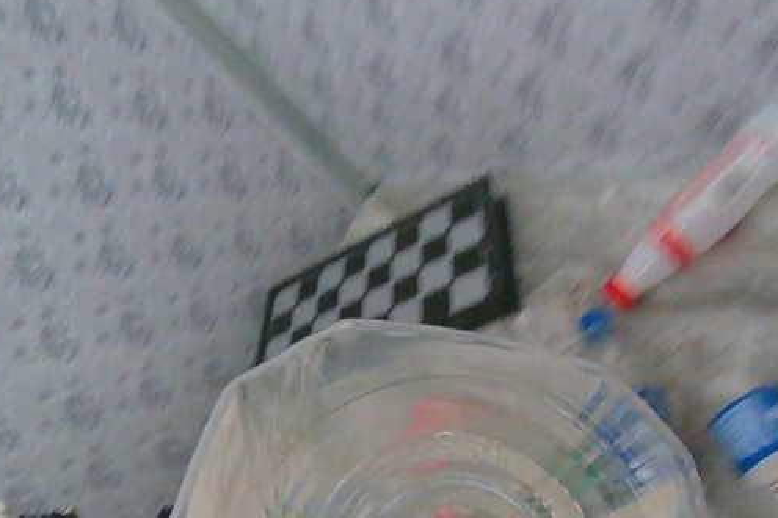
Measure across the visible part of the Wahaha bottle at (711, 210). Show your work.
Real span: about 5.1 cm
Opposite edges: (686, 185), (730, 229)
Apparent span = sqrt((730 - 686)^2 + (229 - 185)^2) = 62 px
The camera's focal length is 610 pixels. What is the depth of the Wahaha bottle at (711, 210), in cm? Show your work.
Depth = focal length * real span / apparent span = 610 * 5.1 / 62 = 50.2 cm
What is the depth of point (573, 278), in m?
0.608
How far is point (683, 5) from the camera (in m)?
0.470
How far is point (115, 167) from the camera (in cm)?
71.1
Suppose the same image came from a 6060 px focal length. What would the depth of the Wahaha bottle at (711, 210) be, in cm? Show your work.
Depth = focal length * real span / apparent span = 6060 * 5.1 / 62 = 498.5 cm
